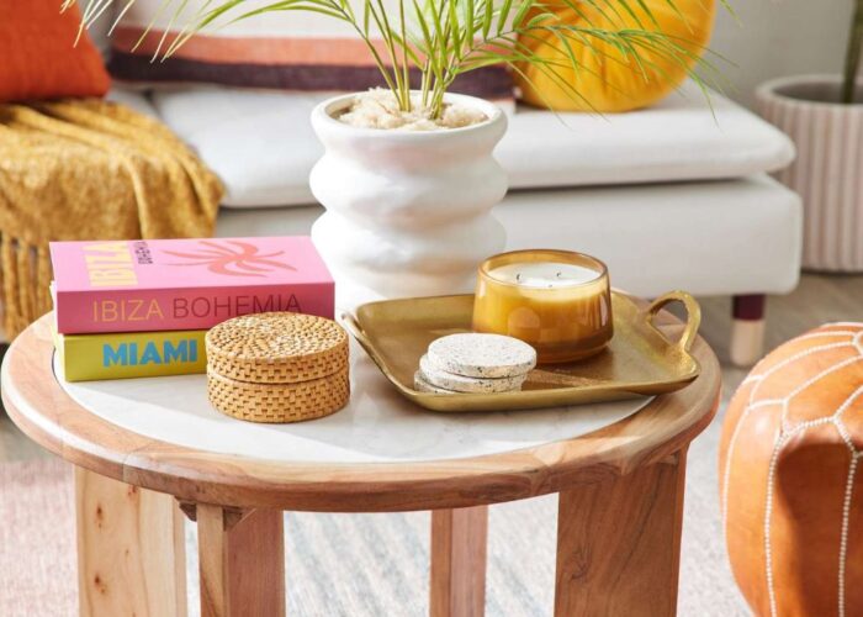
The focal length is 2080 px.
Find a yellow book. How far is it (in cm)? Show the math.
Position in the image: (131, 354)
Endpoints: (58, 357), (205, 352)
Size in the image = √((205 - 58)² + (357 - 352)²) = 147 px
Physical size ≈ 15.8 cm
Depth = focal length × physical size / size in the image = 2080 × 15.8 / 147 = 223.6 cm
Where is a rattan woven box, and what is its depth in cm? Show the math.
Position in the image: (278, 367)
Endpoints: (207, 367), (347, 368)
Size in the image = √((347 - 207)² + (368 - 367)²) = 140 px
Physical size ≈ 14.4 cm
Depth = focal length × physical size / size in the image = 2080 × 14.4 / 140 = 213.9 cm
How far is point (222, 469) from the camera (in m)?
2.036
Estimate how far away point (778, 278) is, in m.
3.864
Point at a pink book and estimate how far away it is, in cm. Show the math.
Position in the image: (184, 281)
Endpoints: (56, 289), (329, 277)
Size in the image = √((329 - 56)² + (289 - 277)²) = 273 px
Physical size ≈ 30.0 cm
Depth = focal length × physical size / size in the image = 2080 × 30.0 / 273 = 228.6 cm
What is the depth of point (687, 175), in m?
3.761
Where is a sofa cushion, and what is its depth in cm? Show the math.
Position in the image: (528, 147)
Endpoints: (163, 117), (789, 147)
Size in the image = √((789 - 163)² + (147 - 117)²) = 627 px
Physical size ≈ 112.4 cm
Depth = focal length × physical size / size in the image = 2080 × 112.4 / 627 = 372.9 cm
